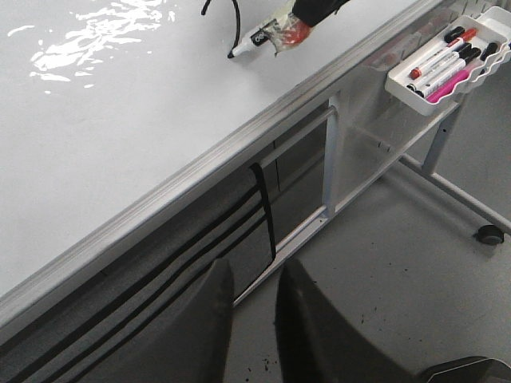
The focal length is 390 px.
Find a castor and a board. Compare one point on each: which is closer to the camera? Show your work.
Castor: pixel (488, 234), depth ≈ 113.2 cm
Board: pixel (120, 120), depth ≈ 31.1 cm
Depths: 31.1 < 113.2
Closer: board
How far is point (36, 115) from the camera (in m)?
0.282
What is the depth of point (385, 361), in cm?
6.7
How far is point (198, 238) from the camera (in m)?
0.473
